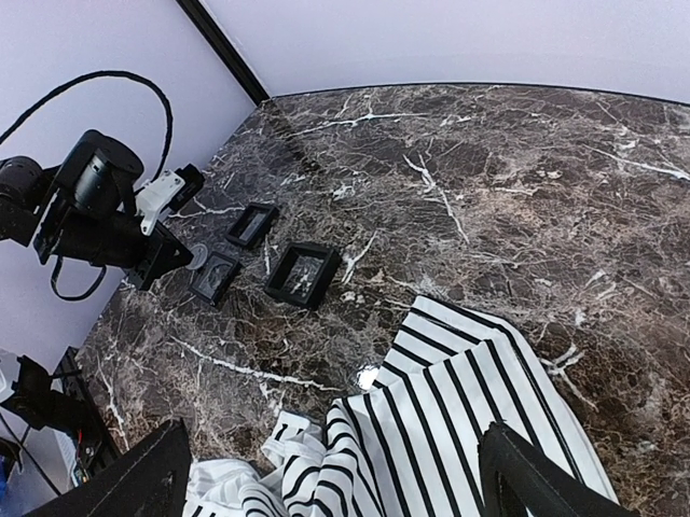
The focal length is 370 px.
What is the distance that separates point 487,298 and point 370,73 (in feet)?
1.597

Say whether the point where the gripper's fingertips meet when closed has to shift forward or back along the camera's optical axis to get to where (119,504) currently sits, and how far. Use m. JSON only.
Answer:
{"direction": "back", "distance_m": 0.039}

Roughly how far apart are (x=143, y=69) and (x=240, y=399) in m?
0.665

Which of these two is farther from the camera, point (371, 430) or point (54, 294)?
point (54, 294)

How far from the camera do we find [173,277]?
21.83 inches

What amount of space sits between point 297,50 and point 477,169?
473 mm

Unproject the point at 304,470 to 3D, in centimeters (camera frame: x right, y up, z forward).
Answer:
(-2.0, -14.0, 21.8)

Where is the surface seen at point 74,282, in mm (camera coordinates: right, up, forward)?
(-524, -47, 616)

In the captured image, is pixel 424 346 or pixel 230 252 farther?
pixel 230 252

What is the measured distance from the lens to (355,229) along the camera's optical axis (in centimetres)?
42.7

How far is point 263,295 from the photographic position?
0.436m

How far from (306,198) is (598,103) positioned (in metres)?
0.415

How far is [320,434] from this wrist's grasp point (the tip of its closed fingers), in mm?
213

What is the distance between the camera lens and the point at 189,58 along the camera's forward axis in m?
0.689

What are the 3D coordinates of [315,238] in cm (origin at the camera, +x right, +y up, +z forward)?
(-2.4, 2.5, 44.9)

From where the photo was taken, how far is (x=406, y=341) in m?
0.312

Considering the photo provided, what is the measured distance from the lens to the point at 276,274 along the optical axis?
421 millimetres

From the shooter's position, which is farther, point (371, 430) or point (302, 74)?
point (302, 74)

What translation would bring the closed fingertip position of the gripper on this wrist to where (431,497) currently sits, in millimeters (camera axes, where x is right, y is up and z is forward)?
(73, -128, 140)

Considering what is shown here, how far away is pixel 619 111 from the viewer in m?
0.335

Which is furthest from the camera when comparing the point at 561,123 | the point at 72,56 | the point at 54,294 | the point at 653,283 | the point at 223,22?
the point at 223,22

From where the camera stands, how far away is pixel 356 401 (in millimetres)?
287

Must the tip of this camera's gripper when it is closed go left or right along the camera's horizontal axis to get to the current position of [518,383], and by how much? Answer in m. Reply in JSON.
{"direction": "right", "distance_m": 0.141}

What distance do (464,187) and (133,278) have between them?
383mm

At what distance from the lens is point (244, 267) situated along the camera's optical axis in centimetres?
48.3

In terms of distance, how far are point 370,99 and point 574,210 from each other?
1.292 ft

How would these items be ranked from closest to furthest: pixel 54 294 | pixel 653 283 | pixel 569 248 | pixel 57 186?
pixel 653 283 → pixel 57 186 → pixel 569 248 → pixel 54 294
